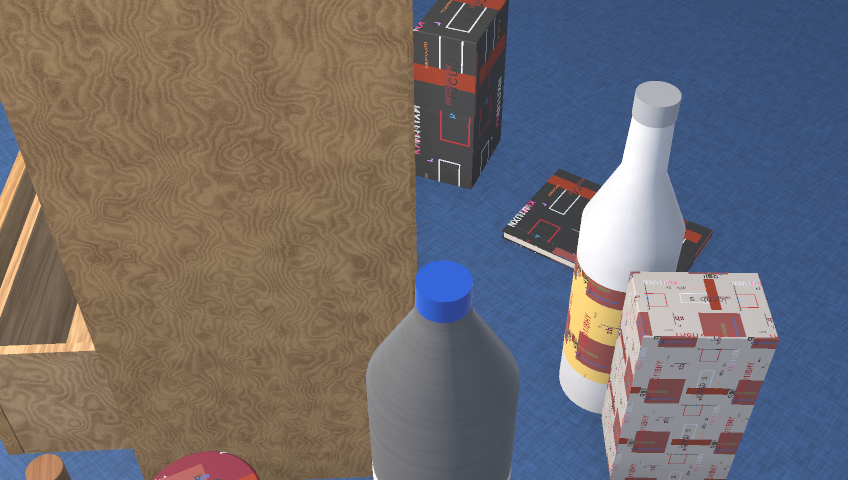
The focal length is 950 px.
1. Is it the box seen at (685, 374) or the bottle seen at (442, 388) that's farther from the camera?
The box is the farther one.
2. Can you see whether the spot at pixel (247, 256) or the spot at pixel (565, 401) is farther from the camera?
The spot at pixel (565, 401) is deeper.
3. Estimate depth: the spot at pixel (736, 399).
68.5 cm from the camera.
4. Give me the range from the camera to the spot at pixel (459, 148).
Somewhere near 98.9 cm.
